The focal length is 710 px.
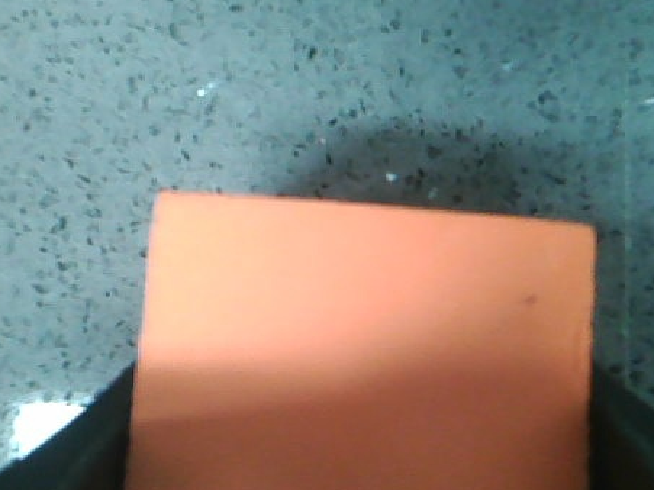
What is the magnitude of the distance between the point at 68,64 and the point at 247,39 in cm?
4.2

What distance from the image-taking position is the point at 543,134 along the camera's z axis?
0.158 metres

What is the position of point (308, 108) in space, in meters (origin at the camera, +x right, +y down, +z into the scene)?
(-0.004, -0.031, 0.162)

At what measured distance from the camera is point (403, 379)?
0.094 meters

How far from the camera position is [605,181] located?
156 mm

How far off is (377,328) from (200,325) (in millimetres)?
23

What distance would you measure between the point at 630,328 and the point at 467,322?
7.7cm

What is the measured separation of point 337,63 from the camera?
0.161 metres

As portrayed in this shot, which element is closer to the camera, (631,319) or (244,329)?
(244,329)

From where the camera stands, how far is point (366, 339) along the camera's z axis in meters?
0.095

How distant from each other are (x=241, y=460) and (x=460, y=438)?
0.094 ft

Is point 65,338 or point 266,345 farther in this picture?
point 65,338

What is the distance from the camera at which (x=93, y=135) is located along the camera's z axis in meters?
0.165

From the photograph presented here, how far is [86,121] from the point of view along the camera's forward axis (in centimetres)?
16.5

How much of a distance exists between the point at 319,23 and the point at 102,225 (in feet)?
0.222

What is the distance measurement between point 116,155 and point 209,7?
40 mm

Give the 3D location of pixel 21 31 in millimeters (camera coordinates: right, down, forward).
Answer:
(-71, -50, 167)

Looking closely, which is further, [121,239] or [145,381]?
[121,239]

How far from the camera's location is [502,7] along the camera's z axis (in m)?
0.159

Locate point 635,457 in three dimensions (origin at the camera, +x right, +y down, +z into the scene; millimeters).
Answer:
(34, 23, 80)

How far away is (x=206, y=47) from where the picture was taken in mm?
164
